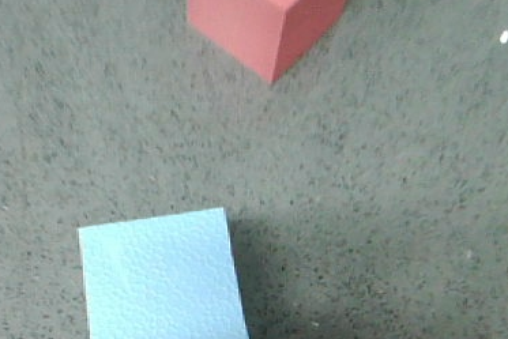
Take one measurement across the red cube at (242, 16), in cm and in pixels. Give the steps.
True size ≈ 8.2 cm
Edges: (188, 16), (339, 16)
Size in the image = 339 - 188 = 151 px
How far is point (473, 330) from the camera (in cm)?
31.8
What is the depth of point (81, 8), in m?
0.377
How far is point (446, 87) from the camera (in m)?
0.362
